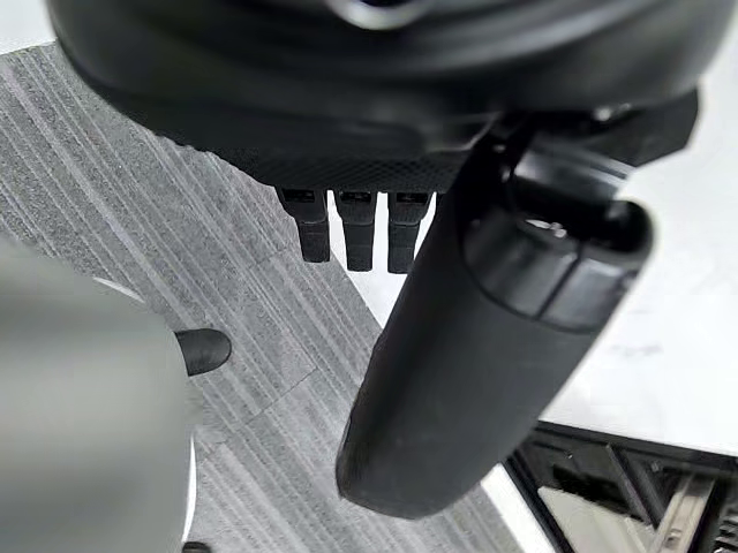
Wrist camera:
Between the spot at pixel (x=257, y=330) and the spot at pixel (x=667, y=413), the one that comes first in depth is the spot at pixel (x=667, y=413).
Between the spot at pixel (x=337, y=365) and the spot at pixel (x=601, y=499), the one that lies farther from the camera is the spot at pixel (x=337, y=365).
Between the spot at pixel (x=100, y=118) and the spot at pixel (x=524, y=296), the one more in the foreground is the spot at pixel (x=524, y=296).
